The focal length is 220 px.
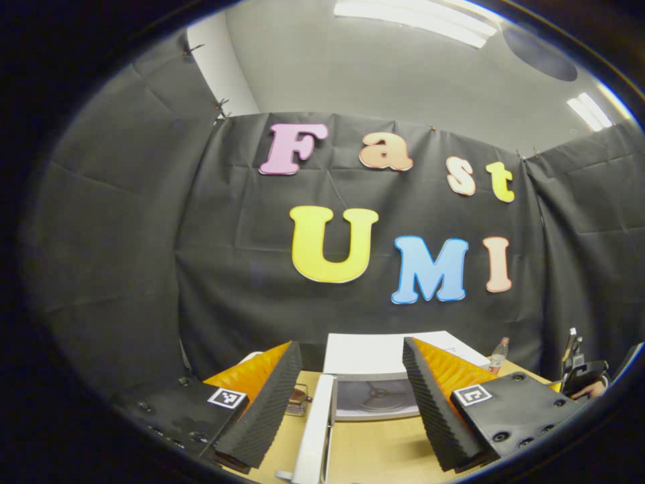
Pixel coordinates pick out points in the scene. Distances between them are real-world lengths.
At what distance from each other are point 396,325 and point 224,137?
1349 mm

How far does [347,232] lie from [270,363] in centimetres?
77.4

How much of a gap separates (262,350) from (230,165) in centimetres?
95.3

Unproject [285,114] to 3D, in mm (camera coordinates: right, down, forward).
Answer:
(-237, -815, 1009)

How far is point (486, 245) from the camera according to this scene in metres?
0.831

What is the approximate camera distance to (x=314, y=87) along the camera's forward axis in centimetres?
181.0

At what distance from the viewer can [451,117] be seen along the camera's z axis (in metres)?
1.650

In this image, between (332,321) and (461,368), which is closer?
(461,368)

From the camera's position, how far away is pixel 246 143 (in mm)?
955

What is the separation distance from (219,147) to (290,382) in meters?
1.176

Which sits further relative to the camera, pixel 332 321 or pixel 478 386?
pixel 332 321

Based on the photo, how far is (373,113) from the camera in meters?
1.993

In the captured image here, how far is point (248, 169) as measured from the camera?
3.016 feet

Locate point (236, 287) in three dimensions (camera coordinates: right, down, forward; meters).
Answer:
(-0.344, 0.200, 0.789)

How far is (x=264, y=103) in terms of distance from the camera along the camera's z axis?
211.7cm

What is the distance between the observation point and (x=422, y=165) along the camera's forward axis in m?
0.931

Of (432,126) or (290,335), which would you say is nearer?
(290,335)

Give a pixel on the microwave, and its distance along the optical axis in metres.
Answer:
(389, 353), 0.489 metres
